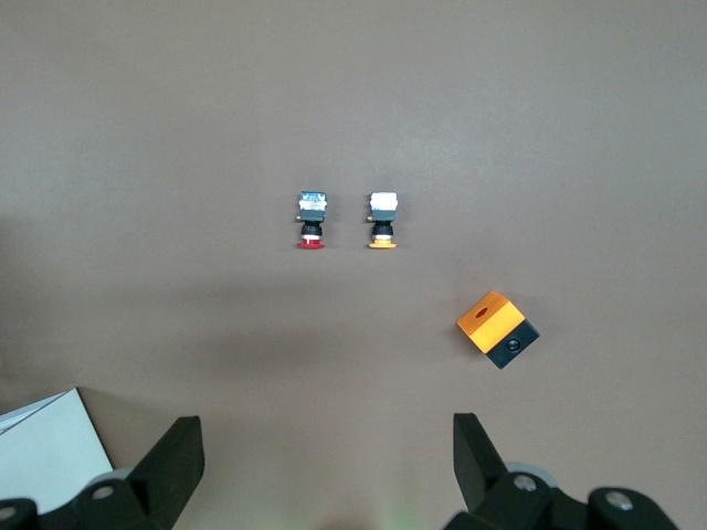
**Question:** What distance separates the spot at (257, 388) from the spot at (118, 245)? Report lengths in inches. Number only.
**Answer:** 11.6

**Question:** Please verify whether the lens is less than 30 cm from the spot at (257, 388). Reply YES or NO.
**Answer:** NO.

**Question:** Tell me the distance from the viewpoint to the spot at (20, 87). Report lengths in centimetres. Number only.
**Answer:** 58.9

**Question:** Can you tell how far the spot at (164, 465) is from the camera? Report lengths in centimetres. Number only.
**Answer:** 12.1

